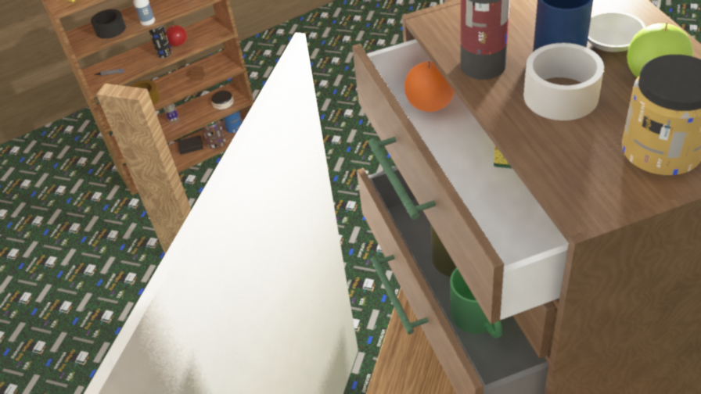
Operator: Depth of the jar @ column 665, row 116 from the viewer, in cm?
Robot: about 81 cm
Operator: Depth of the bowl @ column 613, row 30 from the viewer, in cm?
Robot: about 106 cm
Operator: Depth of the point at column 79, row 342 from the viewer, in cm?
Robot: about 262 cm
